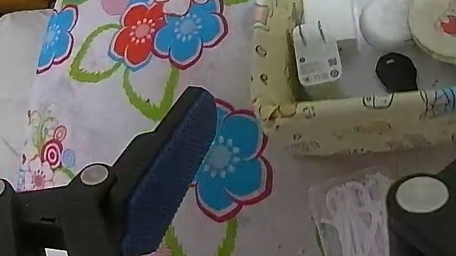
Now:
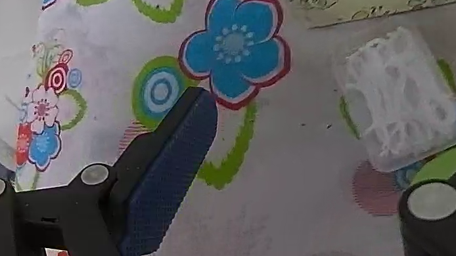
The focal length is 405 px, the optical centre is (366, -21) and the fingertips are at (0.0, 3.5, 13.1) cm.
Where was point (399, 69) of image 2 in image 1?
[372, 216]
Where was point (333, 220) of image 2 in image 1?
out of view
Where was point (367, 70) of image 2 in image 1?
[343, 209]
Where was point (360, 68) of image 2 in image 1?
[336, 206]
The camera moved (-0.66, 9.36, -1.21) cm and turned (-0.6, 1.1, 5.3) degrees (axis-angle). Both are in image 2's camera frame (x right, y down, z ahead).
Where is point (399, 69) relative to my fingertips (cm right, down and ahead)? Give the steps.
Match in image 1: (372, 216)
Lens distortion: too large to triangulate
Depth by eye ≈ 24.1 cm
Right of the camera = (x − centre x) × depth / focal length = (399 − 366) × 24.1 / 405 = 2.0 cm
Down from the camera = (y − centre y) × depth / focal length = (69 − (-21)) × 24.1 / 405 = 5.4 cm
Offset = (right, down, depth) − fingertips = (2.0, 5.4, 24.1) − (0.0, 3.5, 13.1) = (2.0, 1.9, 11.0) cm
If I closed now, would that point be between the fingertips? no
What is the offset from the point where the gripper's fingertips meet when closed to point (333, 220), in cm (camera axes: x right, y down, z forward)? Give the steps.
Match in image 1: out of view, so can't triangulate
Depth by eye ≈ 20.3 cm
Right of the camera ≈ -1.9 cm
Down from the camera ≈ 13.9 cm
Offset = (right, down, depth) − fingertips = (-1.9, 13.9, 20.3) − (0.0, 3.5, 13.1) = (-1.9, 10.4, 7.2) cm
If I closed now, would that point be between the fingertips? no
